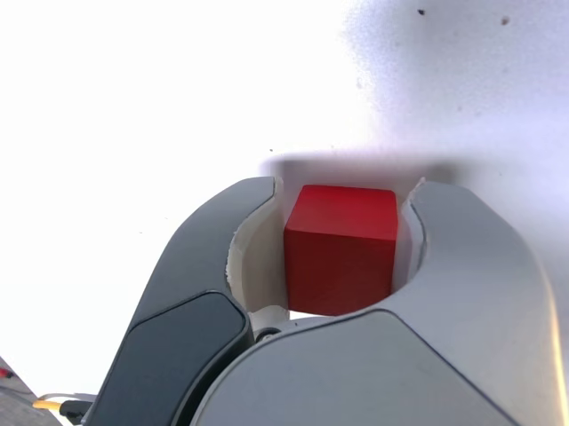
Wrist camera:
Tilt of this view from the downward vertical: 35°
